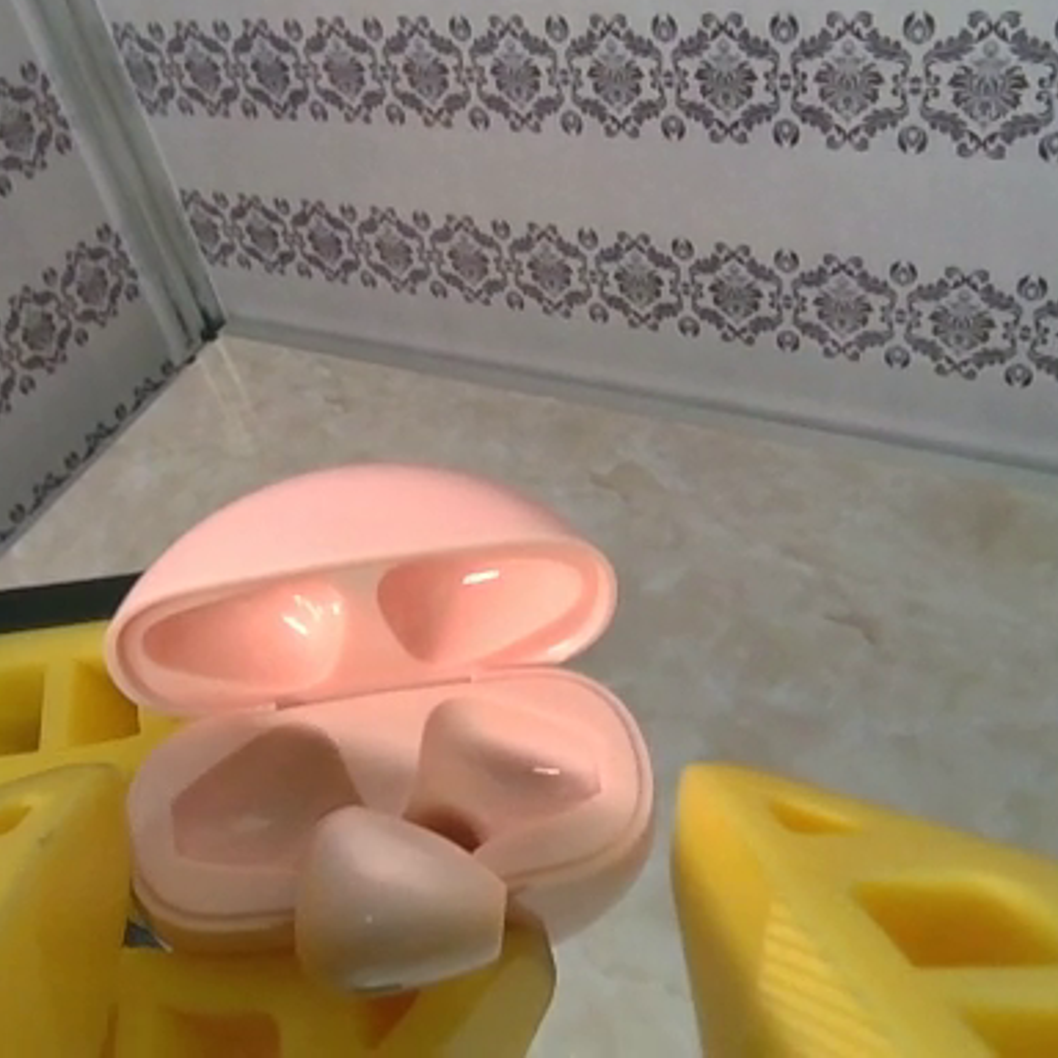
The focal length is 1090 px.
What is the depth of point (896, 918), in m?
0.071
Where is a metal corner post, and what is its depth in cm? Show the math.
Pixel: (67, 42)
Opposite edges: (34, 50), (103, 21)
Size in pixels = sqrt((103 - 34)^2 + (50 - 21)^2) = 75 px
Physical size: about 5.2 cm
Depth = focal length * physical size / size in pixels = 1090 * 5.2 / 75 = 75.6 cm
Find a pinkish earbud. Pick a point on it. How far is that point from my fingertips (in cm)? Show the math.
Where the fingertips would meet: at (401, 817), depth: about 9.3 cm
Pinkish earbud: at (400, 896), depth: about 8.8 cm
Ahead = object depth - fingertip depth = 8.8 - 9.3 = -0.5 cm
Right of the fingertips: about 0.0 cm
Down from the fingertips: about 0.5 cm
Distance = sqrt(ahead^2 + right^2 + down^2) = sqrt((-0.5)^2 + 0.0^2 + 0.5^2) = 0.7 cm
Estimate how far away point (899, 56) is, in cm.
49.4
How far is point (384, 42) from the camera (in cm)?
64.3
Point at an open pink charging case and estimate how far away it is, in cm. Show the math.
Pixel: (343, 566)
Opposite edges: (160, 712), (611, 697)
Size in pixels = sqrt((611 - 160)^2 + (712 - 697)^2) = 451 px
Physical size: about 4.3 cm
Depth = focal length * physical size / size in pixels = 1090 * 4.3 / 451 = 10.4 cm
